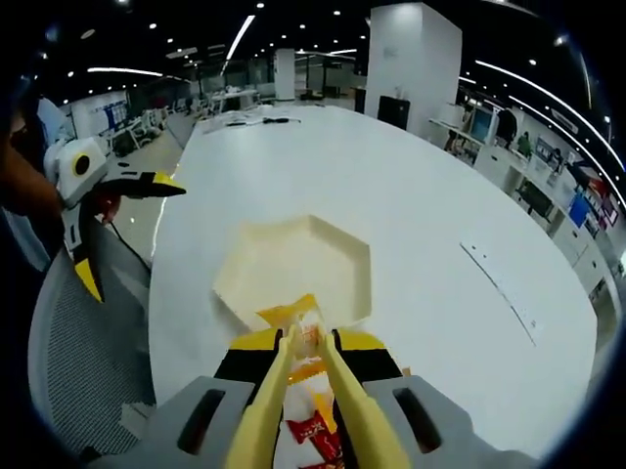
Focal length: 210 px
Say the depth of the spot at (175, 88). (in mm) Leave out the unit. 3664
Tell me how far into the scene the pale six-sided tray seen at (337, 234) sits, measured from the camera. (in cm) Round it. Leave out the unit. 32
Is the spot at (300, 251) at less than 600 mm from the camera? Yes
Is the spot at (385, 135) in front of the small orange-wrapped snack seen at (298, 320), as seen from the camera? No
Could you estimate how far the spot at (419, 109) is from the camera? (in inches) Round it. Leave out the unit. 79
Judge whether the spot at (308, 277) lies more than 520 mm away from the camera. No
